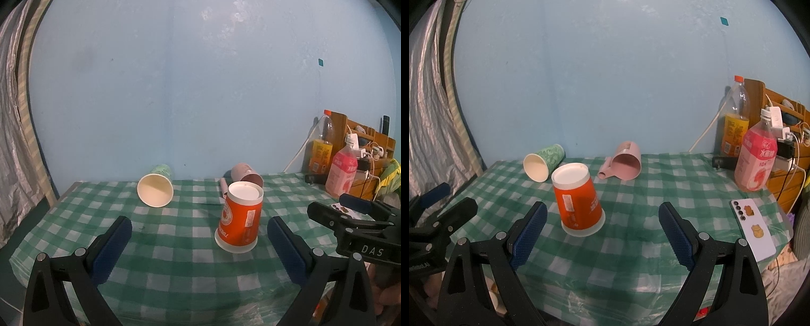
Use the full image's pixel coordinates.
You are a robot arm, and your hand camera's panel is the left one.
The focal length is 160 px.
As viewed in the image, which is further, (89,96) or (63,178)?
(63,178)

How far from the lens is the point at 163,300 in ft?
0.544

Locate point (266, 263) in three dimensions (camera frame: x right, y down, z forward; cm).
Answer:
(11.5, 17.2, 22.8)

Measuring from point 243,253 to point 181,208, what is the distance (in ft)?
0.603

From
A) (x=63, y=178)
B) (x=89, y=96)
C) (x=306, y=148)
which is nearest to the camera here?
(x=89, y=96)

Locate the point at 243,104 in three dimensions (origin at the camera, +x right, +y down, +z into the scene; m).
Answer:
(0.132, -0.181, 0.470)

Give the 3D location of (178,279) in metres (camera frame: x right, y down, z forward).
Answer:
(-0.033, 0.179, 0.203)

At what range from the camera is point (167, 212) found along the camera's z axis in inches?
14.40

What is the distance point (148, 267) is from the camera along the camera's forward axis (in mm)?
220

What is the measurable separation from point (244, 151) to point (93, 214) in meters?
0.487

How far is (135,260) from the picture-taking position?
227mm

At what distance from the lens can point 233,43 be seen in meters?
0.393

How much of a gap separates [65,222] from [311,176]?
767mm

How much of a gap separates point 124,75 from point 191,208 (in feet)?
1.361

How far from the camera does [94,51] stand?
33.6cm

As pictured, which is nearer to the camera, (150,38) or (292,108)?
(150,38)

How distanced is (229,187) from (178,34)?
442 mm

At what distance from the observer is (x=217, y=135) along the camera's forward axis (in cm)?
49.6

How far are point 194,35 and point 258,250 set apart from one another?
22.02 inches

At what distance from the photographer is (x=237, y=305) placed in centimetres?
15.9

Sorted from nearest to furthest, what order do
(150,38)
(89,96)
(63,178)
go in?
(150,38), (89,96), (63,178)

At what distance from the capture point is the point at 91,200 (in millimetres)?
375

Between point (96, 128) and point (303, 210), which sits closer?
point (303, 210)
